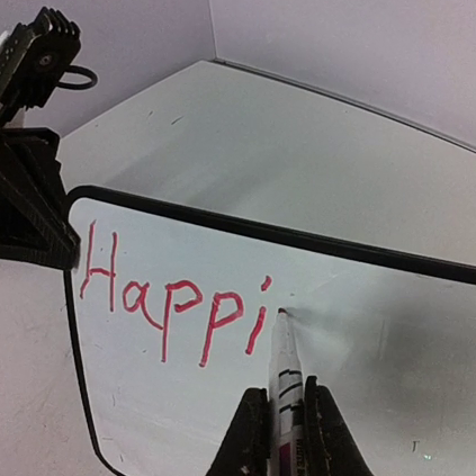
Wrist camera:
**How far ahead of the fingertips, along the gripper's axis, is the red lettering located at (214, 323) (m)? Roughly is fine.**
Approximately 0.06 metres.

**How far ahead of the fingertips, along the gripper's axis, is the marker (m)? Roughly is fine.**
Approximately 0.01 metres.

**Along the gripper's pointing direction, would the whiteboard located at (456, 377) lie beyond a 0.013 metres advance? Write 1 for yes and 0 for no.**
1

**Relative to my gripper, is the red lettering located at (214, 323) on the left or the right?**
Left.

**How far must I translate sideways so my jaws align with the whiteboard (m)? Roughly is fine.**
Right by 0.06 metres.

